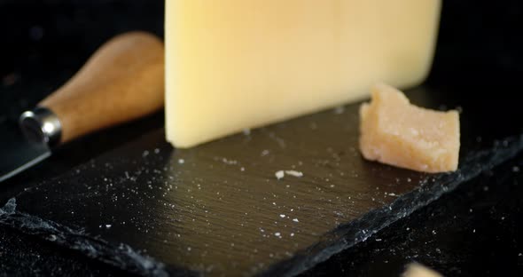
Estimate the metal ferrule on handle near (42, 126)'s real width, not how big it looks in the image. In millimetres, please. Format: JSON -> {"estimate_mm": 16}
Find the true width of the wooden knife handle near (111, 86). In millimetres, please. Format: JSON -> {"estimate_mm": 28}
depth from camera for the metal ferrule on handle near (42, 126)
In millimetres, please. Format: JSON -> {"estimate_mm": 450}
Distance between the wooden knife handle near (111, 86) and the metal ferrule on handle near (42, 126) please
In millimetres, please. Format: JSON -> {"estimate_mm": 34}
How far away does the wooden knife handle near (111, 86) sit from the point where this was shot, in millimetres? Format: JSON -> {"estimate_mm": 472}
